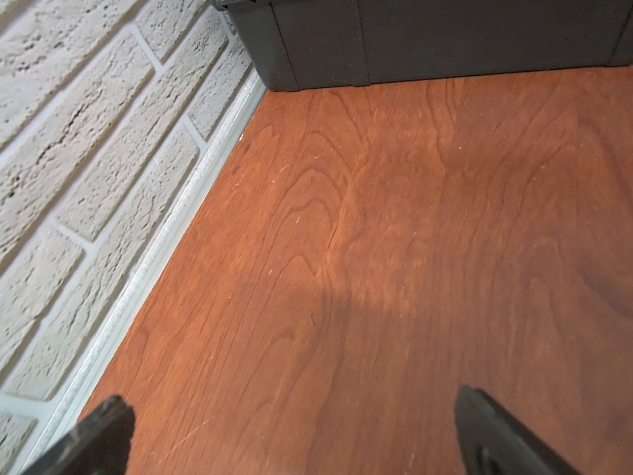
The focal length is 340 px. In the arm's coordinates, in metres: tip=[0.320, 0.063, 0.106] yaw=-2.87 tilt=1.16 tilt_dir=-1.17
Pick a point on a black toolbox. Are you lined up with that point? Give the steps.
Black toolbox: pixel (478, 0)
Spot straight below the gripper: (358, 442)
Offset right in the image ≈ 0.118 m
Offset up in the image ≈ 0.227 m
Image right, in the arm's axes = (cos(yaw), sin(yaw)) = (cos(-2.87), sin(-2.87)) = (-0.963, -0.268)
Image up, in the arm's axes = (-sin(yaw), cos(yaw)) = (0.268, -0.963)
Move = offset right · image right + offset up · image up = 0.118 · (-0.963, -0.268) + 0.227 · (0.268, -0.963) = (-0.053, -0.250) m
New position = tip + move = (0.320, 0.063) + (-0.053, -0.250) = (0.267, -0.187) m
Distance to move = √((-0.053)² + (-0.250)²) = 0.256 m
Lined up (within 0.02 m)? 0.256 ≥ 0.02, so no
